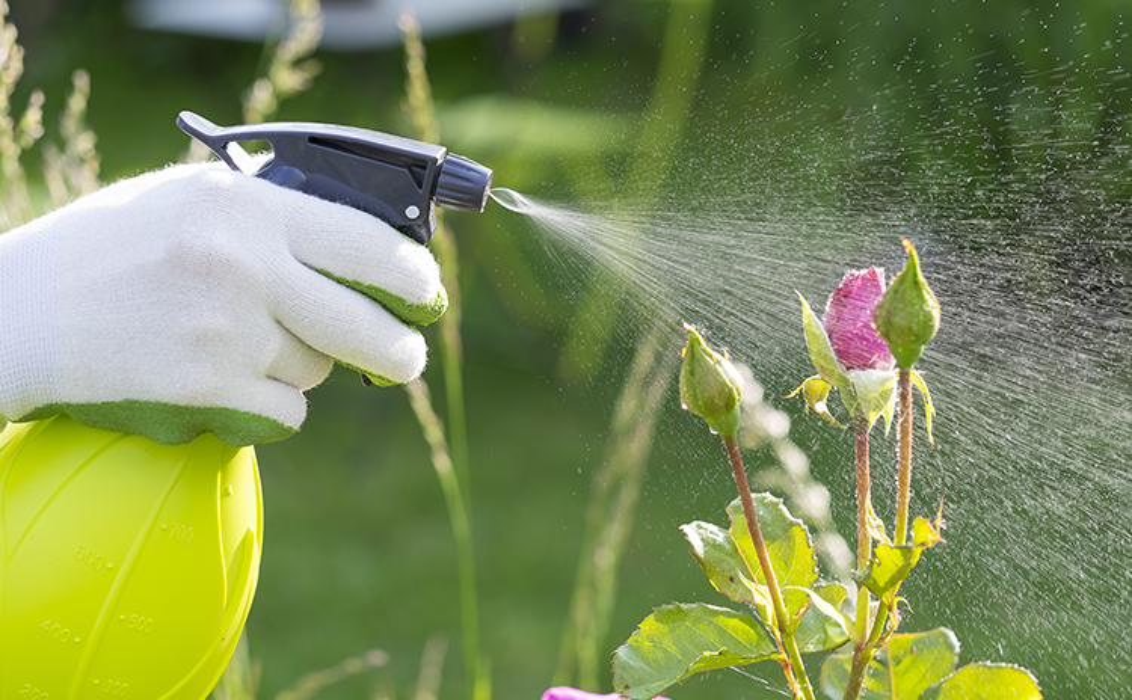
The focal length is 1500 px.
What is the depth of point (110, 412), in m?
0.58
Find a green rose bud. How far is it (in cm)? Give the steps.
Position in the image: (907, 313)
Edges: (903, 368), (910, 242)
Apparent size = sqrt((910 - 903)^2 + (368 - 242)^2) = 126 px
Physical size ≈ 3.7 cm
Distance = focal length * physical size / apparent size = 1500 * 3.7 / 126 = 44.0 cm
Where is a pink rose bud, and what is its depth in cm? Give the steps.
Position in the image: (858, 322)
Edges: (852, 270), (861, 368)
Apparent size = sqrt((861 - 852)^2 + (368 - 270)^2) = 98 px
Physical size ≈ 3.2 cm
Distance = focal length * physical size / apparent size = 1500 * 3.2 / 98 = 49.0 cm
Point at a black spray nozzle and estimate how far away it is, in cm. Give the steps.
Position in the image: (355, 169)
Edges: (177, 124), (485, 199)
Apparent size = sqrt((485 - 177)^2 + (199 - 124)^2) = 317 px
Physical size ≈ 13.0 cm
Distance = focal length * physical size / apparent size = 1500 * 13.0 / 317 = 61.5 cm
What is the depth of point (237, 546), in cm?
61.8
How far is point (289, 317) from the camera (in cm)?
59.0
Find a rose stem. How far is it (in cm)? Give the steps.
Position in the image: (900, 509)
Edges: (855, 696), (909, 370)
Apparent size = sqrt((909 - 855)^2 + (696 - 370)^2) = 330 px
Physical size ≈ 10.4 cm
Distance = focal length * physical size / apparent size = 1500 * 10.4 / 330 = 47.3 cm
